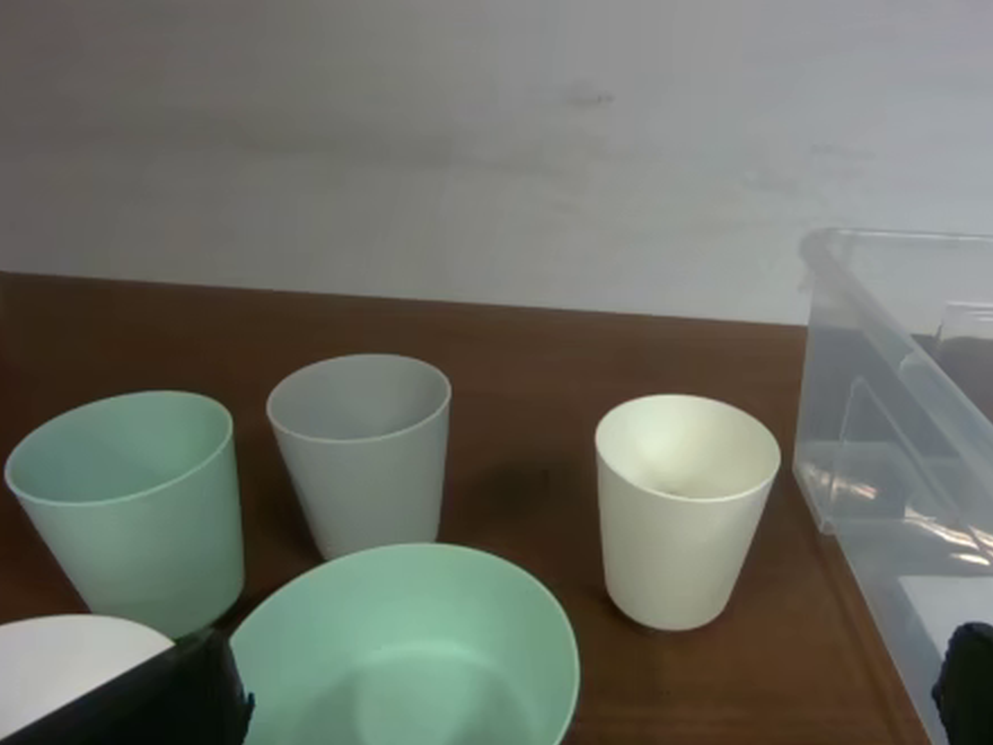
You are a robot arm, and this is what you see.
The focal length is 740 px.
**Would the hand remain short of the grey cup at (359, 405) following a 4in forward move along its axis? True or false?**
true

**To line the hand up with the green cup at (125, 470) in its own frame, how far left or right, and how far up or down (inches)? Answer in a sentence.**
The sideways and vertical offset from the gripper's axis to the green cup at (125, 470) is 8.1in left and 3.6in down.

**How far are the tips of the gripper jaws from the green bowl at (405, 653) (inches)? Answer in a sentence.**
The green bowl at (405, 653) lies roughly 9.1in from the fingertips.

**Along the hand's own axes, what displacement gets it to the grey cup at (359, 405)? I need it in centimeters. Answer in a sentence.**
The hand-frame displacement from the fingertips to the grey cup at (359, 405) is 11.7cm left, 8.4cm down and 25.1cm forward.

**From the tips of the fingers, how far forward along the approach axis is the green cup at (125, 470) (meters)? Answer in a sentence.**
Counting only the direction the gripper points, the green cup at (125, 470) is ahead of the jaw tips by 0.200m.

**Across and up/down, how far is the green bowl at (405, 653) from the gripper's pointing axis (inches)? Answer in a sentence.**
To center the green bowl at (405, 653) on the tool axis, the gripper moves 3.1in left and 5.9in down.

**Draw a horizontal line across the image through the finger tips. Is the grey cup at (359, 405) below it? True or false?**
False.

